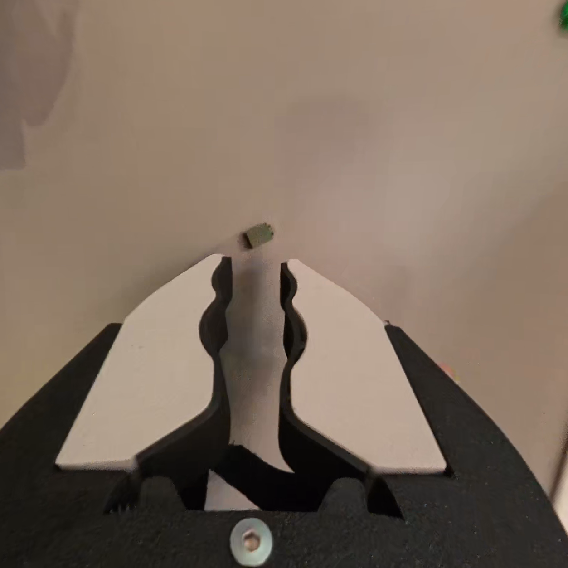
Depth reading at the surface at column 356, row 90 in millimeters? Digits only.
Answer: 169
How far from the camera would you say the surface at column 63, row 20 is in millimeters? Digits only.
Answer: 138
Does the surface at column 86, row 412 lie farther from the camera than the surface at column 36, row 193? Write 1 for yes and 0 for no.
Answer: 0
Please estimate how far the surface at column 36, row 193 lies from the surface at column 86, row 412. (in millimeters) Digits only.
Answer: 112
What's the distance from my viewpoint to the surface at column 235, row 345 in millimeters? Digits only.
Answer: 162
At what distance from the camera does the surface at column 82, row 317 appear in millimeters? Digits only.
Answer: 146
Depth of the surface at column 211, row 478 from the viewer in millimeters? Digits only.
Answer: 163
